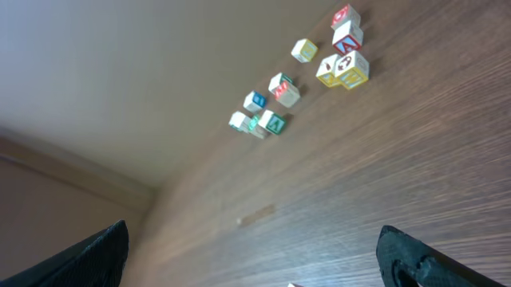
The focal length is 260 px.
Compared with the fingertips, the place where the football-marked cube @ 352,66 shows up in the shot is higher.
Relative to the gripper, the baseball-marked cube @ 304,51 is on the right.
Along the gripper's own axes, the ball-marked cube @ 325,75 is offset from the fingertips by 9.7 cm to the right, 0.8 cm up and 29.0 cm forward.
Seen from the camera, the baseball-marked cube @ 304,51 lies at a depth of 46.6 cm.
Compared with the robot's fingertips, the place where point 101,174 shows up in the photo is higher.
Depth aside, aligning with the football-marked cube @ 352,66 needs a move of 11.7 cm to the right and 2.6 cm up.
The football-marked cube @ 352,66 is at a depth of 30.8 cm.
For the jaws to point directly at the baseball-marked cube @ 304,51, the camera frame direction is up.
